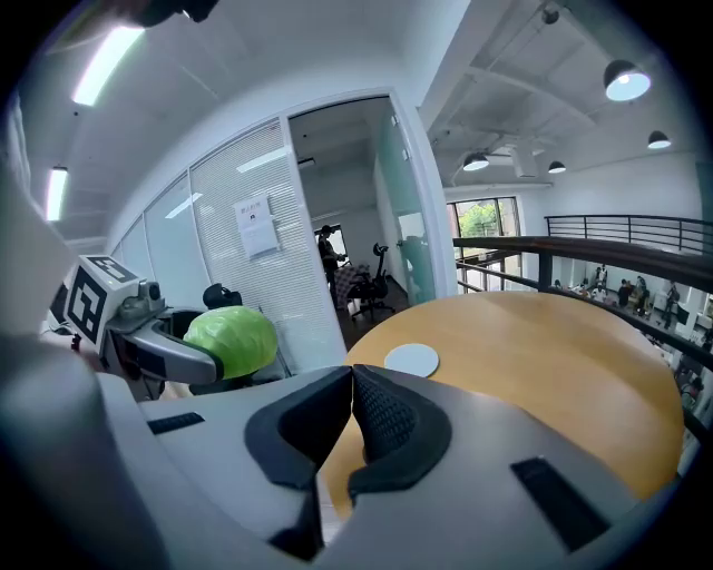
Operator: Taking 0.8 metres as the threshold, is the spot at pixel (435, 373) beyond it from the camera? (Y/N)
Robot: N.
Operator: In this image, which is closer: the spot at pixel (359, 202) or the spot at pixel (413, 169)?
Robot: The spot at pixel (413, 169).
Operator: Who is nearer to the camera, the spot at pixel (221, 212) or the spot at pixel (374, 222)?
Robot: The spot at pixel (221, 212).
Operator: depth of the spot at pixel (259, 236)
Report lengths in metres.
Robot: 1.25 metres.
Operator: Distance of the spot at pixel (421, 137) from the lens (metres)?
Robot: 1.05 metres.
